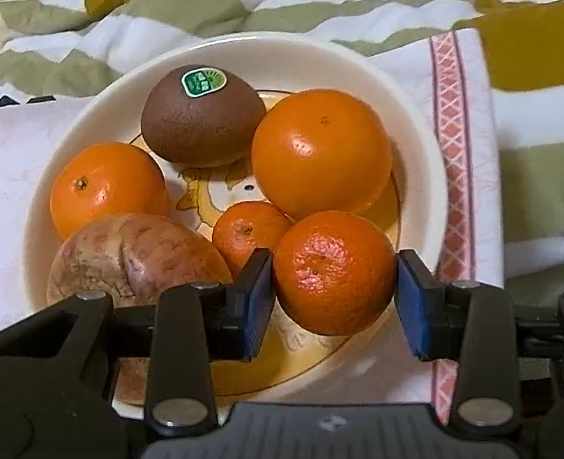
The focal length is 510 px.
depth of point <514, 112> = 36.7cm.
range to point <376, 306> = 13.1cm.
point <514, 112> distance from point <254, 331> = 33.5cm.
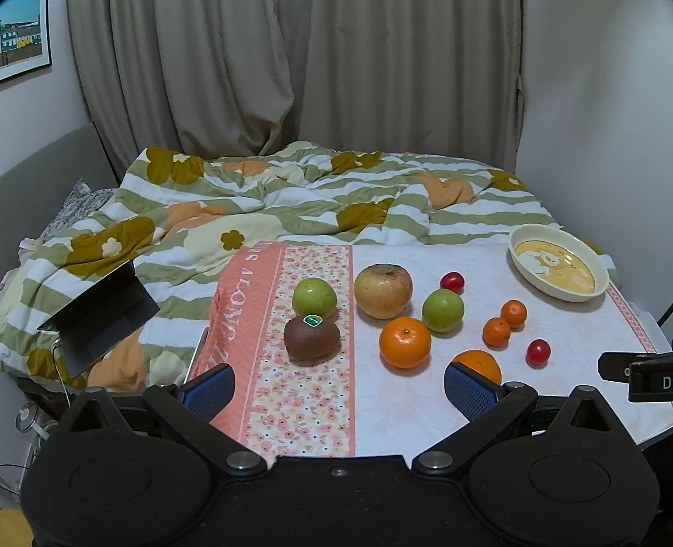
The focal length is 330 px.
depth of point <231, 182> = 109.8cm.
range to point <71, 191> = 105.9cm.
point <71, 191> distance from point <243, 57> = 95.1cm.
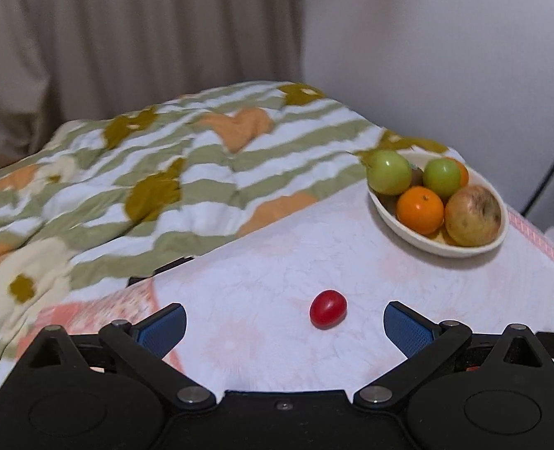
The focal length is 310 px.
depth of point <393, 157> = 32.8cm.
range to point <248, 28> = 122.6cm.
point <509, 196> distance from point <445, 353> = 92.6cm.
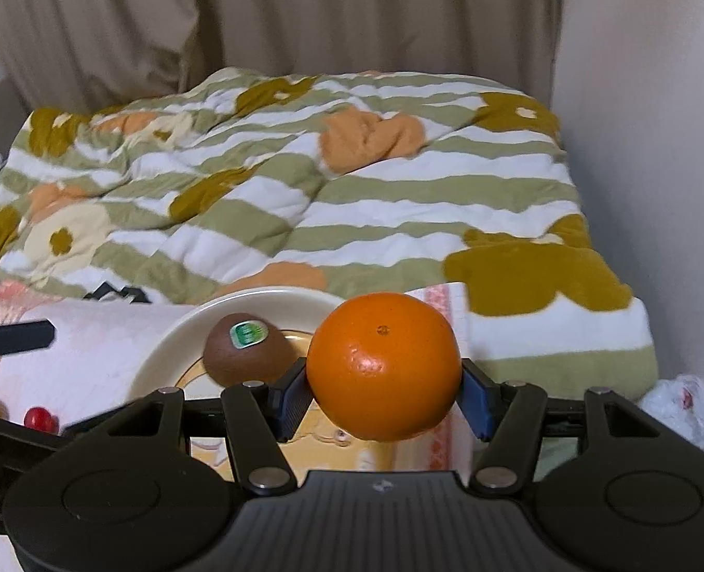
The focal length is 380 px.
depth of point <599, 65> = 65.1cm.
range to point <601, 209> = 76.3cm.
point <394, 206> distance from point <601, 209> = 52.5cm.
